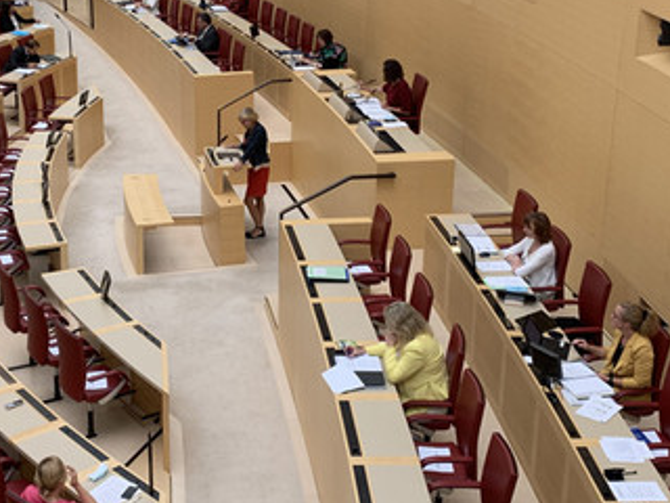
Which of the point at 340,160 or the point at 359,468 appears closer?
the point at 359,468

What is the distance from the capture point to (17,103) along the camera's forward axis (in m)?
15.2

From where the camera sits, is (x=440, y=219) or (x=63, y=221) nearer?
(x=440, y=219)

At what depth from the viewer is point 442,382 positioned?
7.40 meters

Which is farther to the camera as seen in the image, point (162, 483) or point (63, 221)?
point (63, 221)

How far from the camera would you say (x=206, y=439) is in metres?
8.41

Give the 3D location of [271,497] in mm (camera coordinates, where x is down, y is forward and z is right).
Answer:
(1605, 7752, -421)

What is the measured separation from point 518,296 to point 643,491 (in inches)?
97.0

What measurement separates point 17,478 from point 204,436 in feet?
5.11

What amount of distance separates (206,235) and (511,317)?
4711 millimetres

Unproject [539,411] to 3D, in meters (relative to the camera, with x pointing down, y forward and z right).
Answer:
(0.95, 7.20, 1.20)

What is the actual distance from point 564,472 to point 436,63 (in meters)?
7.85

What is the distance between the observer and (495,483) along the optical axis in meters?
6.28

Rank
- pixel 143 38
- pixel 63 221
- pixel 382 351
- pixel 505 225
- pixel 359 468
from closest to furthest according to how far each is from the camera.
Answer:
pixel 359 468
pixel 382 351
pixel 505 225
pixel 63 221
pixel 143 38

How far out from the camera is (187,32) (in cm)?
1907

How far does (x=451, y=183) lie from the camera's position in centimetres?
1110

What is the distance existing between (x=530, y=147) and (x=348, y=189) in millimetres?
1781

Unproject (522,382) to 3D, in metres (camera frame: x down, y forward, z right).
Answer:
(0.81, 7.54, 1.16)

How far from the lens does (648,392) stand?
757 cm

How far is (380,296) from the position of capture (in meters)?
9.13

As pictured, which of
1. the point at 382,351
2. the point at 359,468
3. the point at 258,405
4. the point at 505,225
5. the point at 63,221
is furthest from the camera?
the point at 63,221

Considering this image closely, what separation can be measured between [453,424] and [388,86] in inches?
259

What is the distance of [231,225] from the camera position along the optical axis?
11.4m
